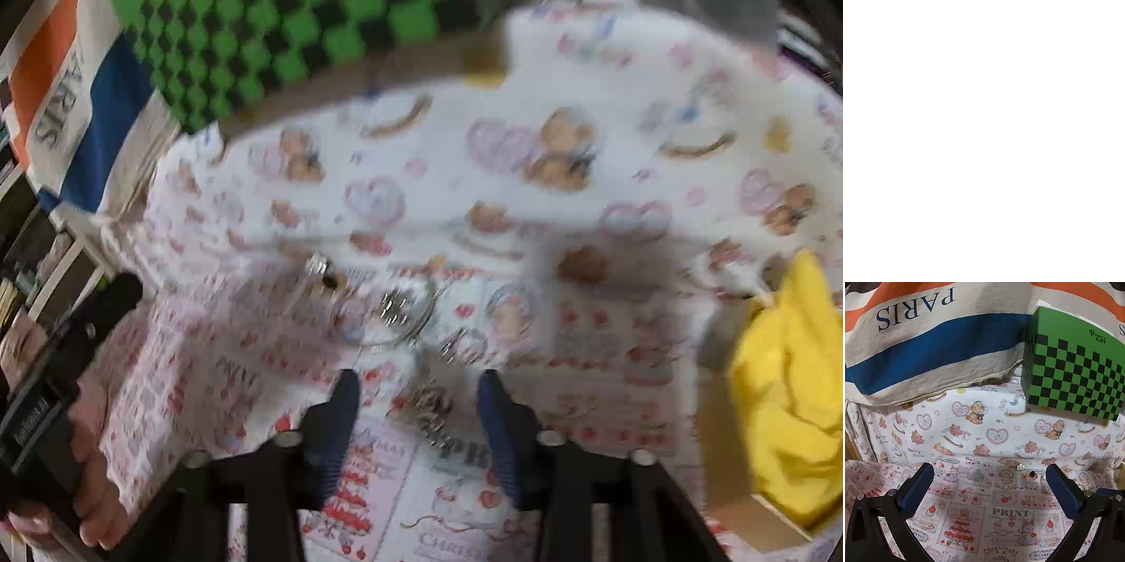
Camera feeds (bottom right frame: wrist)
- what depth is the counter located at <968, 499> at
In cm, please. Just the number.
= 17.5
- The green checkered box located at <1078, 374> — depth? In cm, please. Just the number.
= 13.1
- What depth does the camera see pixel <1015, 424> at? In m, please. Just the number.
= 0.200
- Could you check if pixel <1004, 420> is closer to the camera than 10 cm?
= no
